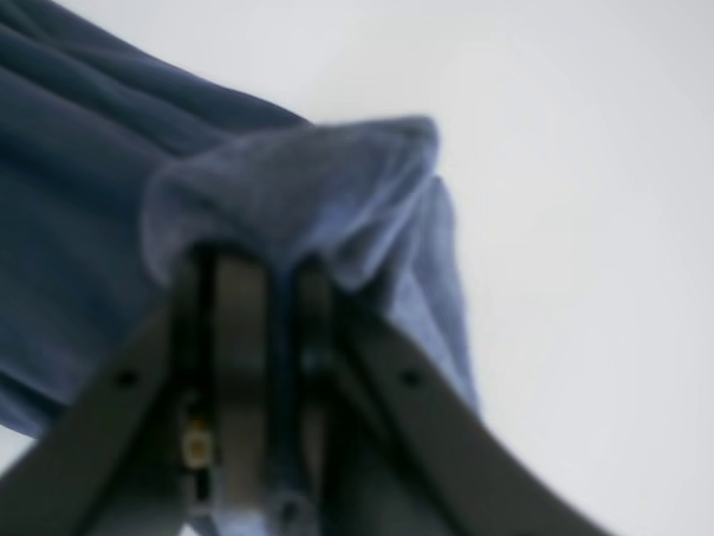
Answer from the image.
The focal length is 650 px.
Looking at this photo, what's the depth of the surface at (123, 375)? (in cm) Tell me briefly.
That's 8.3 cm.
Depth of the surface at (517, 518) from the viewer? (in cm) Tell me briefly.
Looks like 6.3 cm.
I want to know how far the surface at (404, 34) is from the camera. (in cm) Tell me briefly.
Depth: 36.5 cm.
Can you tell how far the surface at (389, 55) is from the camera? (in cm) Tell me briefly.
Around 35.8 cm.
